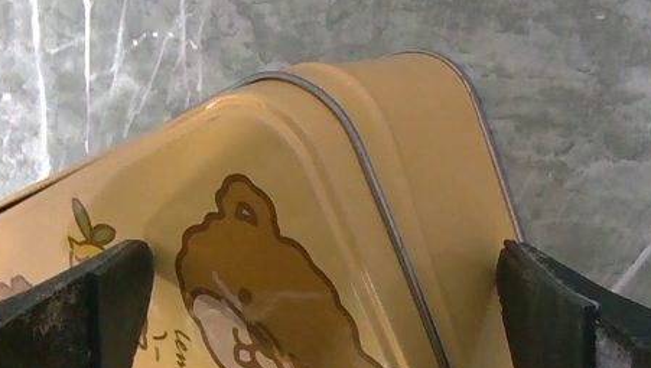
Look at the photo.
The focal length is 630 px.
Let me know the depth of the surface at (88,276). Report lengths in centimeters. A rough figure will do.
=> Roughly 12 cm from the viewpoint.
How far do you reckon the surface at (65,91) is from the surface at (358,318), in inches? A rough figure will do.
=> The distance is about 9 in.
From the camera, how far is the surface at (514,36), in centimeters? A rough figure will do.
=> Its depth is about 16 cm.
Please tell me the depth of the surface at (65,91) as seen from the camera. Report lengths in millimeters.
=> Approximately 284 mm.
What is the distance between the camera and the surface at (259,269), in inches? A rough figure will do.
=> It's 5 in away.
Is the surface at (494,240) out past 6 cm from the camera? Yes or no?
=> yes
